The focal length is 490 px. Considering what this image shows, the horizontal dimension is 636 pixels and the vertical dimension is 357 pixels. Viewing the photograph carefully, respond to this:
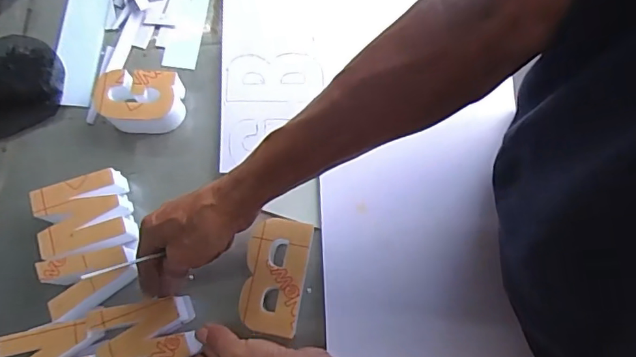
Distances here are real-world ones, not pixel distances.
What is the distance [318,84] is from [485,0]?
0.888ft

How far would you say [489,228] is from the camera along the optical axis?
52.4 centimetres

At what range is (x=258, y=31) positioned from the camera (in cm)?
57.8

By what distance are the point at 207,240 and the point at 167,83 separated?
204mm

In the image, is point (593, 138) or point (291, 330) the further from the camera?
point (291, 330)

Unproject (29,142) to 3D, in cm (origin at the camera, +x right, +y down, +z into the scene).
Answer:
(-32.3, -4.0, 55.5)

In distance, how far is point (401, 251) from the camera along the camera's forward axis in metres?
0.523

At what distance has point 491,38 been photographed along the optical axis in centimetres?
31.7

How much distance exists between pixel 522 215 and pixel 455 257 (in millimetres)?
175

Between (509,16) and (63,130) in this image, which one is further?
(63,130)

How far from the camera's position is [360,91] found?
357 millimetres

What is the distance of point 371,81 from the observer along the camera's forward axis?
0.352m

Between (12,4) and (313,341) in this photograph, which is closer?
(313,341)

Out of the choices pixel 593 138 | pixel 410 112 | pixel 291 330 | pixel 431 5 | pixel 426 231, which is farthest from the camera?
pixel 426 231

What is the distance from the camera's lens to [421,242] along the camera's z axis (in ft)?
1.723

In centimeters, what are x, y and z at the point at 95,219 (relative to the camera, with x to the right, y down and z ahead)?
(-22.0, 4.0, 48.9)

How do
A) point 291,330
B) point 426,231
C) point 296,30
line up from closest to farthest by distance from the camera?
point 291,330, point 426,231, point 296,30

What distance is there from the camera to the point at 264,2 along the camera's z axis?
58.8 cm

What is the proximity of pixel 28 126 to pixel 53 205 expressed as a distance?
0.420ft

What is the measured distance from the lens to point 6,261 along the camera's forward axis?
19.96 inches

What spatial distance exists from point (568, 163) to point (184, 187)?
1.335 feet

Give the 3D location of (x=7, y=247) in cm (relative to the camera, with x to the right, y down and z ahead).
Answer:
(-32.2, 7.2, 51.3)

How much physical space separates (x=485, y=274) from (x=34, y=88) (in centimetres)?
53.2
